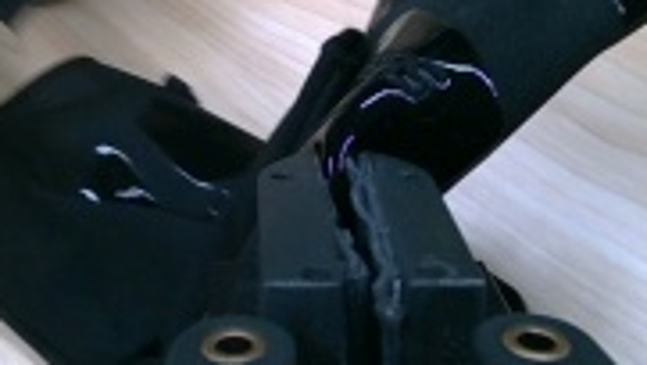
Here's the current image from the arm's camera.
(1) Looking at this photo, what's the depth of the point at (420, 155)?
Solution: 120 millimeters
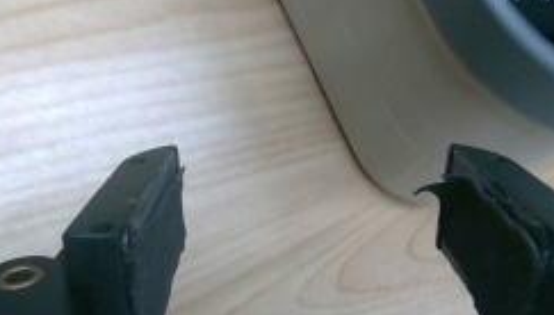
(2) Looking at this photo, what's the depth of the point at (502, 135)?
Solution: 136 millimeters
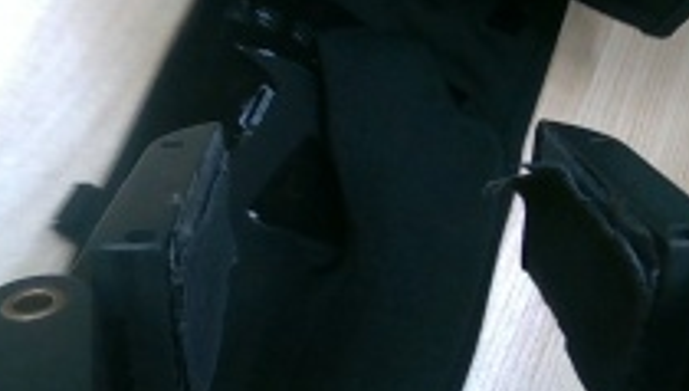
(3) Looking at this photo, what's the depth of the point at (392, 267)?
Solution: 159 millimeters
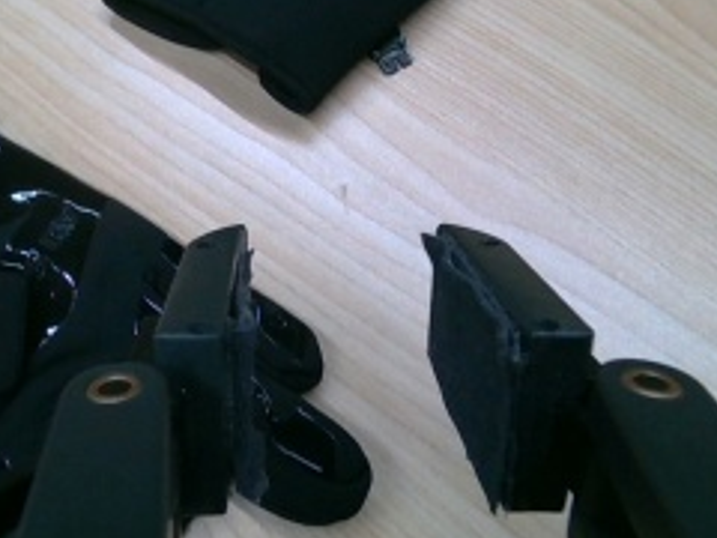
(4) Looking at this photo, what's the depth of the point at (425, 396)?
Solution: 186 millimeters
